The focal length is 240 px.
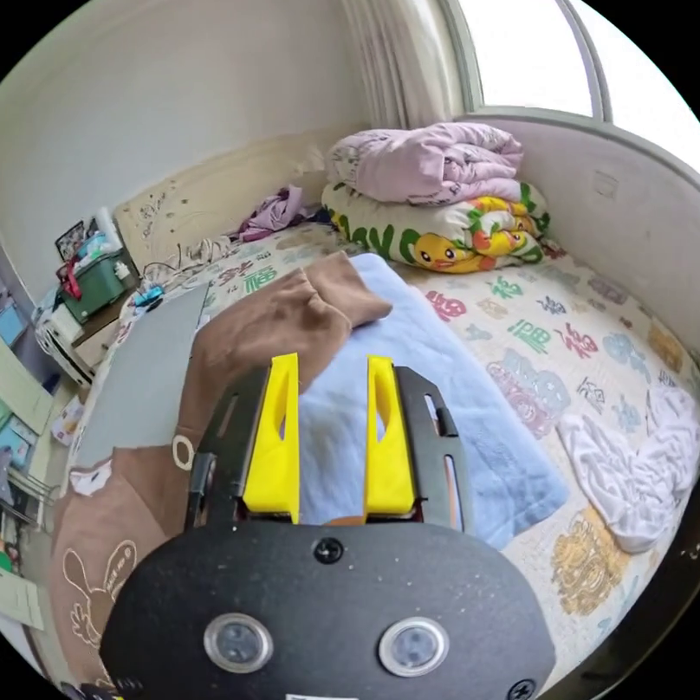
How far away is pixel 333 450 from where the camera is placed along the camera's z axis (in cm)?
21.1

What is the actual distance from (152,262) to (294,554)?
2230mm

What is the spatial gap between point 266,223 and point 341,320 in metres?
1.674

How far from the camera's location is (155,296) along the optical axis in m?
1.202

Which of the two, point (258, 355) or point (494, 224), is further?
point (494, 224)

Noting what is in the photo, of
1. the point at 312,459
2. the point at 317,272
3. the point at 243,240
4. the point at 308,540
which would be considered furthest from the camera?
the point at 243,240

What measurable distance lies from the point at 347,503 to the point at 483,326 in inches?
24.37

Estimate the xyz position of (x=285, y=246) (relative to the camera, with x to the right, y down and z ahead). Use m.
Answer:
(-0.374, -0.620, 1.358)

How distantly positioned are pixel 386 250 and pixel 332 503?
0.987 meters

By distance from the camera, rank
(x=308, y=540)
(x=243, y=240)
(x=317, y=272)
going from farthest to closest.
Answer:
1. (x=243, y=240)
2. (x=317, y=272)
3. (x=308, y=540)

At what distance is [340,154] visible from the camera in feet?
3.470

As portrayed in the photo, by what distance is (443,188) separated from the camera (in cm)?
67.0

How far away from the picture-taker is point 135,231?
1.310m

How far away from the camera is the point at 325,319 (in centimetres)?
27.4

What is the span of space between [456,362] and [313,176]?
201.3 cm

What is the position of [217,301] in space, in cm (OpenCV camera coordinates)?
(-59.5, -22.8, 99.3)

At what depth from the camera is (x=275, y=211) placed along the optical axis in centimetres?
155.9

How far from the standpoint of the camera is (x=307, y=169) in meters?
1.634

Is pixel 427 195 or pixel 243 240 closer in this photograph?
pixel 427 195

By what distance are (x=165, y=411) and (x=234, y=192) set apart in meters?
1.720

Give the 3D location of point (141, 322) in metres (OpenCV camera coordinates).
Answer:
(-1.112, -0.163, 1.015)

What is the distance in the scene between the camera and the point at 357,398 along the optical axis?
23.5 centimetres

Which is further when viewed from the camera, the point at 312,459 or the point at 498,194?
the point at 498,194
